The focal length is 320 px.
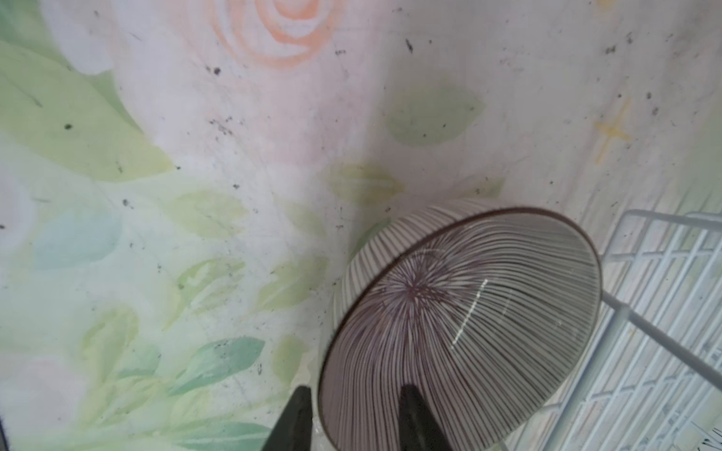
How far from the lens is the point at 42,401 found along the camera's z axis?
0.439 ft

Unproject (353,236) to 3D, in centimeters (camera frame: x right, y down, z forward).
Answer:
(-0.4, 0.5, 14.8)

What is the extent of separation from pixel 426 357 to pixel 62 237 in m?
0.156

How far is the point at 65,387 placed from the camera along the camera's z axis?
134mm

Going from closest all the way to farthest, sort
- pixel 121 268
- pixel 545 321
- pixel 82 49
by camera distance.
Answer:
pixel 82 49, pixel 121 268, pixel 545 321

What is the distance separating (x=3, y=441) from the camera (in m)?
0.137

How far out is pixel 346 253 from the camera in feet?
0.495

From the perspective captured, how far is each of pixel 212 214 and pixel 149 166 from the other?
26 millimetres

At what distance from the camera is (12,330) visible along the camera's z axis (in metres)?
0.119

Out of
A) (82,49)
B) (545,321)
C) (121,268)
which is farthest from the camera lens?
(545,321)

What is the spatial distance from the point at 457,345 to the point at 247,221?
0.113 meters

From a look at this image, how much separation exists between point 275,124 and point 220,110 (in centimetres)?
1.9

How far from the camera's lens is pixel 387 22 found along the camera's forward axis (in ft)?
0.384

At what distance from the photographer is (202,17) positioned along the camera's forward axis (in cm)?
10.0

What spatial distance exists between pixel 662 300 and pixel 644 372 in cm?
7.2

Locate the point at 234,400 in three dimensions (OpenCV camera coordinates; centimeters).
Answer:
(-6.5, 8.4, 16.5)

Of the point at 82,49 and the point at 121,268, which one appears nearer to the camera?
the point at 82,49

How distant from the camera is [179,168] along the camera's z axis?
11.5 centimetres

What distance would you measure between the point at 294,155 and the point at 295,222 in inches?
1.07

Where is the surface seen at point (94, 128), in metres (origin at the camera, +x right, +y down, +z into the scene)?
(-0.087, -0.030, 0.103)

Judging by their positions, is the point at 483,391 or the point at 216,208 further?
the point at 483,391

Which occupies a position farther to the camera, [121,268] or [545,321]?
[545,321]

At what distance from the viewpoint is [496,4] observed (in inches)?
4.98
